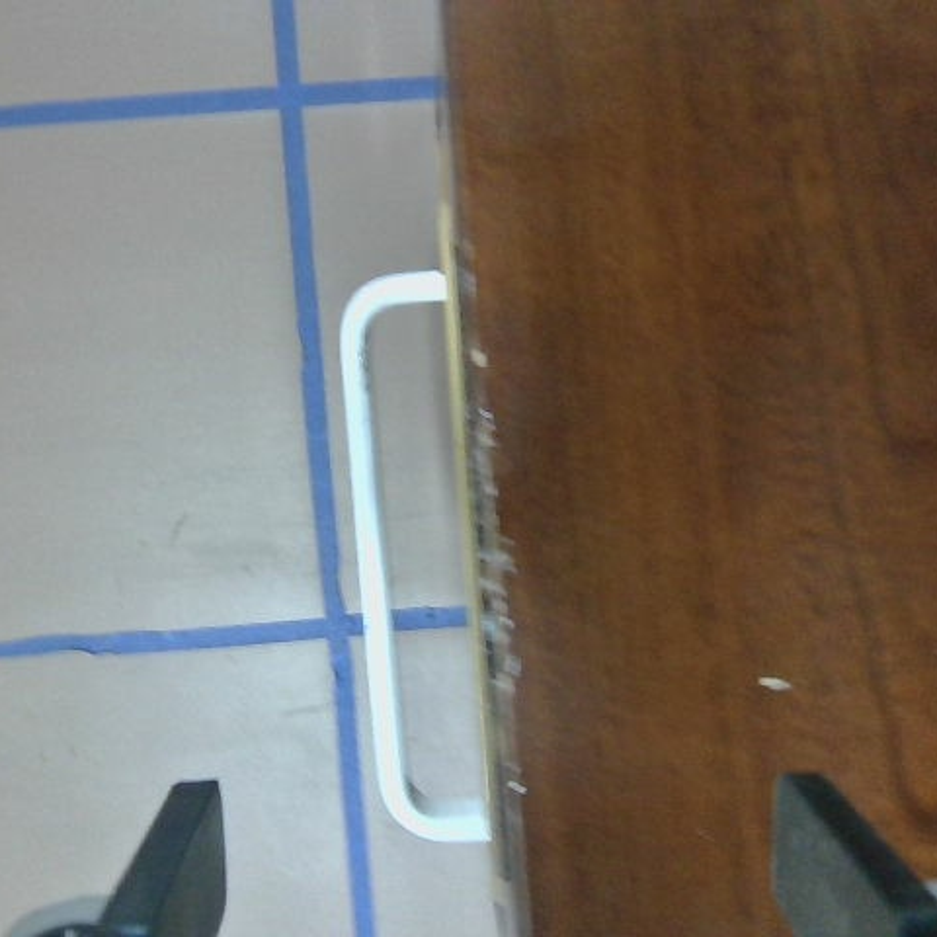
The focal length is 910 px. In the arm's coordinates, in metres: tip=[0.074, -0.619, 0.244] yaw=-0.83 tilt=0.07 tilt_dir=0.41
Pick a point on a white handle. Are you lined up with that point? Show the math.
White handle: pixel (377, 565)
Where the gripper would land: (442, 570)
Error right in the picture: about -0.029 m
Error up in the picture: about 0.004 m
Picture right, in the arm's axes = (cos(yaw), sin(yaw)) = (cos(-0.83), sin(-0.83)) = (0.675, -0.738)
Picture up, in the arm's axes = (-sin(yaw), cos(yaw)) = (0.738, 0.675)
Move = error right * picture right + error up * picture up = -0.029 * (0.675, -0.738) + 0.004 * (0.738, 0.675) = (-0.017, 0.024) m
Target = tip + move = (0.074, -0.619) + (-0.017, 0.024) = (0.057, -0.595) m
Length of the move = sqrt((-0.017)^2 + 0.024^2) = 0.029 m
Lined up (within 0.02 m)? 0.029 >= 0.02, so no
